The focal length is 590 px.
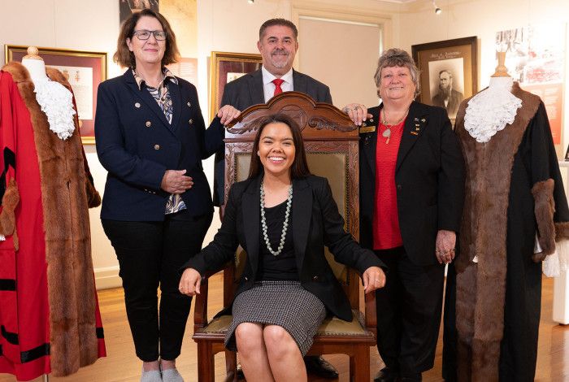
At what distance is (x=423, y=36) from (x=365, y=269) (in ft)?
14.4

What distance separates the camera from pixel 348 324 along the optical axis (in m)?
2.41

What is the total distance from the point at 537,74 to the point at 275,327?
4017 millimetres

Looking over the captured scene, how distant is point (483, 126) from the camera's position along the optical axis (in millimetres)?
2643

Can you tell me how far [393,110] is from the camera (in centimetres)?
277

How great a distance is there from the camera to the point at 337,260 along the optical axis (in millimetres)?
2531

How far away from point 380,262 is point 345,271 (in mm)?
393

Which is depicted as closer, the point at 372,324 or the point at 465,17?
the point at 372,324

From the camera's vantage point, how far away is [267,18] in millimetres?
5496

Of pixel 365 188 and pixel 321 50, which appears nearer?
pixel 365 188

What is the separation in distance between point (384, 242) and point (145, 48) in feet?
4.54

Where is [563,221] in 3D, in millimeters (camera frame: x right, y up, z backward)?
(1268, -138, -2678)

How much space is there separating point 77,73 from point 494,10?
3.76 m

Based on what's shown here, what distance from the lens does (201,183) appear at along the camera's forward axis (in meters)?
2.73

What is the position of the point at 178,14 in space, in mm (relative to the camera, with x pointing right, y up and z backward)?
(-905, 1508, -5027)

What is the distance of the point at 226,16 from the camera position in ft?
17.3

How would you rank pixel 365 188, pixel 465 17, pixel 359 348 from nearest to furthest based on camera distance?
pixel 359 348, pixel 365 188, pixel 465 17

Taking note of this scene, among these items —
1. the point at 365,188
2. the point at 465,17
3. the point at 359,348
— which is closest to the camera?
the point at 359,348

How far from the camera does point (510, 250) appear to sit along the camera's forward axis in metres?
2.67

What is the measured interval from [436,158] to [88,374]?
2.16 meters

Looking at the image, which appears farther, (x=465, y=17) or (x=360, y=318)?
(x=465, y=17)

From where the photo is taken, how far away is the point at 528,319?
2.70 m

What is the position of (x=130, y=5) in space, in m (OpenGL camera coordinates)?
(-1.26, 1.52, -4.84)
